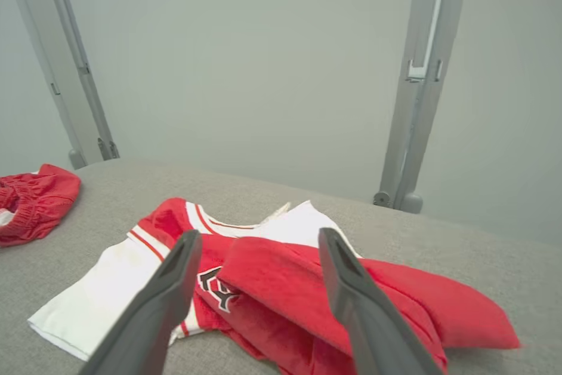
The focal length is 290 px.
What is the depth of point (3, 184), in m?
0.40
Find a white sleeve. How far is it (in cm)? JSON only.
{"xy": [76, 318], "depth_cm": 24.6}
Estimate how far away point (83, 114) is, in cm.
103.3
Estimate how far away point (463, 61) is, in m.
0.48
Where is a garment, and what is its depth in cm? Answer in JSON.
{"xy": [4, 217], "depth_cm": 33.5}
